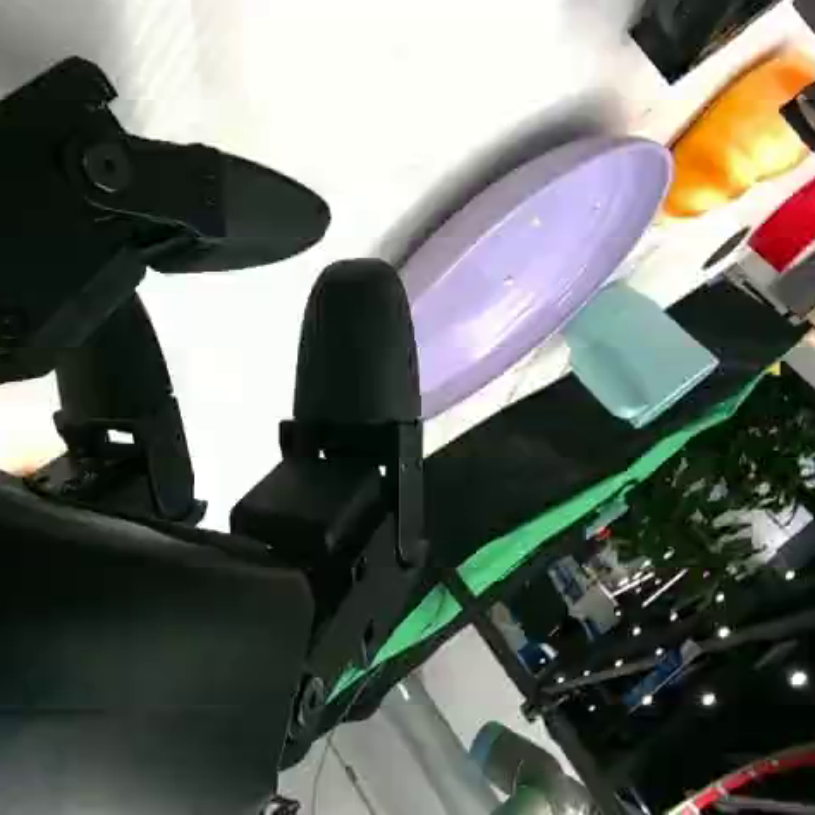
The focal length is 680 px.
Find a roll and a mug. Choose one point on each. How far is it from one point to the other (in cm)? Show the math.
Roll: pixel (738, 136), depth ≈ 34.2 cm
Mug: pixel (635, 351), depth ≈ 49.8 cm
Offset across the image ≈ 9.9 cm
Depth offset = 49.8 - 34.2 = 15.6 cm
Distance = √(offset across the image² + depth offset²) = √(9.9² + 15.6²) = 18.5 cm
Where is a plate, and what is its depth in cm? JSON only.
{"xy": [532, 265], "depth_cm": 37.0}
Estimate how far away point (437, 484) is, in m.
0.944
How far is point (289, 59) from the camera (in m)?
0.163
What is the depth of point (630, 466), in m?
0.996
